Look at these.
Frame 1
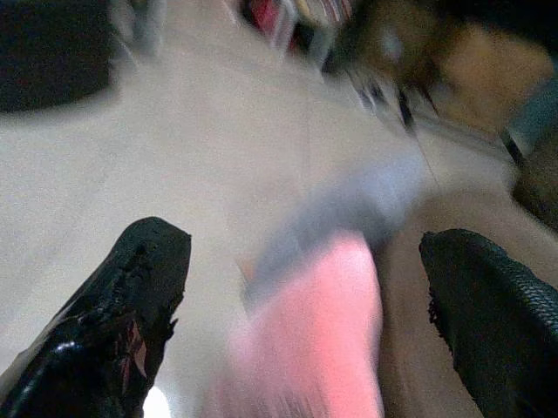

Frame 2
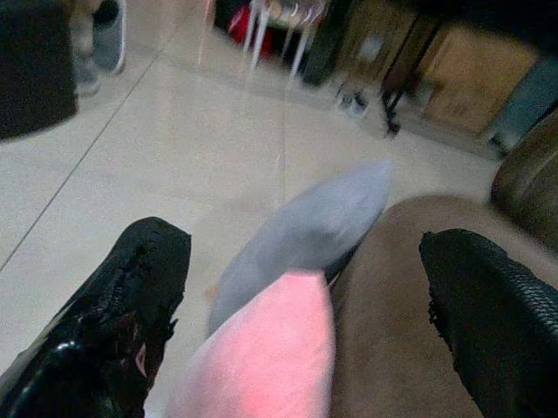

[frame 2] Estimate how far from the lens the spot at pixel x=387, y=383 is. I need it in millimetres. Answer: 319
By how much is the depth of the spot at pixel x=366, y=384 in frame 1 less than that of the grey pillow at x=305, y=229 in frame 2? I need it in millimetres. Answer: 131
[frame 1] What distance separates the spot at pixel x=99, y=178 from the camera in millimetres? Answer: 921
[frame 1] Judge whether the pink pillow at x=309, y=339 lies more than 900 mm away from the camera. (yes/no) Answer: No
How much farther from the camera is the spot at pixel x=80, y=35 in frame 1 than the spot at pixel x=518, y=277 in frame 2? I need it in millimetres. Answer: 873
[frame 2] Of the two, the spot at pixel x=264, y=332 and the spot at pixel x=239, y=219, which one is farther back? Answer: spot at pixel x=239, y=219
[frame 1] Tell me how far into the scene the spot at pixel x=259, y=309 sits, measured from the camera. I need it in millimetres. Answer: 527
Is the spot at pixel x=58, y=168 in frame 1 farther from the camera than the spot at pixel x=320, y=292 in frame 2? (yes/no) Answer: Yes
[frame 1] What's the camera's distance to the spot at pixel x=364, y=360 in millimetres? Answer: 368
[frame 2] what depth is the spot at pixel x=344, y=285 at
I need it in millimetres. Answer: 445
